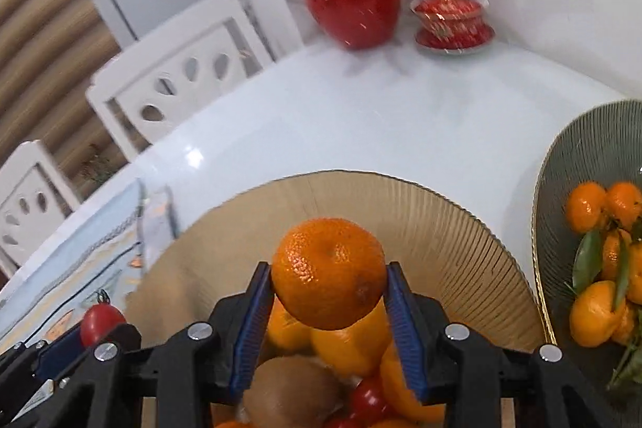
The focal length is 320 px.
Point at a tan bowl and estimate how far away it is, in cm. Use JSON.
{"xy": [458, 227], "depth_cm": 17.1}
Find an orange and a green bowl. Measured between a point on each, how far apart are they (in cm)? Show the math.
Orange: at (329, 272), depth: about 10.3 cm
Green bowl: at (589, 159), depth: about 17.7 cm
Difference in the image plane: about 19.5 cm
Depth difference = 17.7 - 10.3 = 7.4 cm
Straight-line distance = sqrt(difference in the image plane^2 + depth difference^2) = sqrt(19.5^2 + 7.4^2) = 20.9 cm
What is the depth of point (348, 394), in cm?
16.9
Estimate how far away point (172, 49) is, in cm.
54.7
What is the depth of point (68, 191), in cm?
57.4
